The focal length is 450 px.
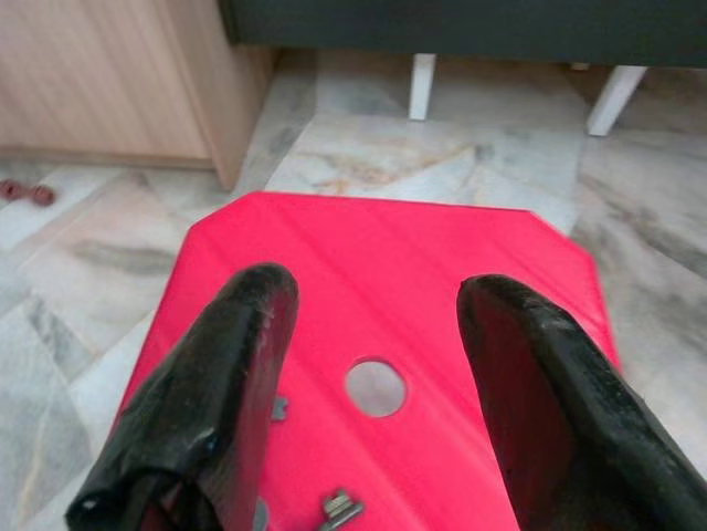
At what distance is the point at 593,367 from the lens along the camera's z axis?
0.201 ft

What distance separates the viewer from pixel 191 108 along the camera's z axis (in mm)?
725

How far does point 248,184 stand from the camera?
2.953ft

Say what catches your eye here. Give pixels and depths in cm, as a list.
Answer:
- keys [337, 509]: 20.2 cm

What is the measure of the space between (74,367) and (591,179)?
1.00 meters

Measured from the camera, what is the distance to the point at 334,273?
0.896 ft

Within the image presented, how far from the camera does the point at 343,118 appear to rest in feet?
3.31

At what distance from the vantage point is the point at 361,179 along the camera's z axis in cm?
90.5

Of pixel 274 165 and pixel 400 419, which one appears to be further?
pixel 274 165

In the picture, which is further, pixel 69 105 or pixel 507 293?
pixel 69 105

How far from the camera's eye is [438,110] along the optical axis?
1.02 m

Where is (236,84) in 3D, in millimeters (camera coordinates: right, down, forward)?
(-219, -342, 855)

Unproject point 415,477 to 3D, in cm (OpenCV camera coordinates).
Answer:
(3.1, 10.2, 20.8)

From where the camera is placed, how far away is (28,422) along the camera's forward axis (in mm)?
653

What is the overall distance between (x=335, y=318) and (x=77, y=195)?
851 millimetres

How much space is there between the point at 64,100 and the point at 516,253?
0.79 m

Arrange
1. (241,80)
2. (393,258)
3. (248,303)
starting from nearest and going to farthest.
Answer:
(248,303)
(393,258)
(241,80)
